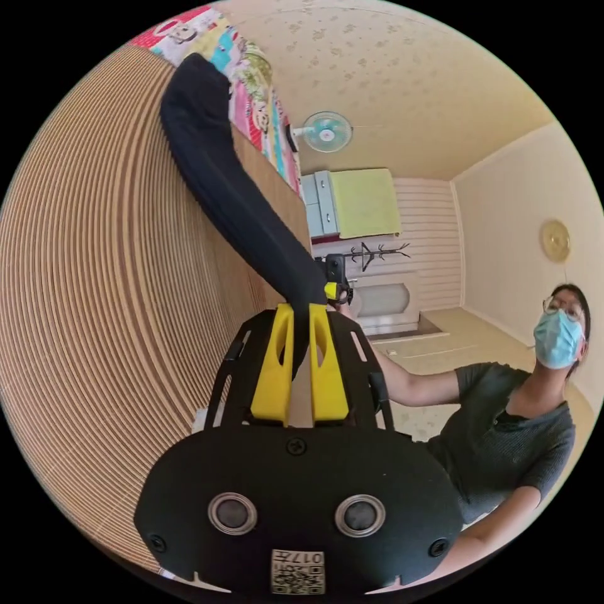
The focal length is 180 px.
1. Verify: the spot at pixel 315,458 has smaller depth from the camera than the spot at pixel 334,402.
Yes.
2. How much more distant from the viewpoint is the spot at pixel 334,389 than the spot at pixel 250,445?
0.024 m.
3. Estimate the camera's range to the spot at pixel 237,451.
The camera is 0.043 m from the spot at pixel 237,451.
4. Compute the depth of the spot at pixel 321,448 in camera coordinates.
Its depth is about 0.045 m.
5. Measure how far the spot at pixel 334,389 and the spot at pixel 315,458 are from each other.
Just about 0.031 m.
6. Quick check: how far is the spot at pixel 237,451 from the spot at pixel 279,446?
The distance is about 0.014 m.
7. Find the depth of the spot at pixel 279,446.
The camera is 0.046 m from the spot at pixel 279,446.
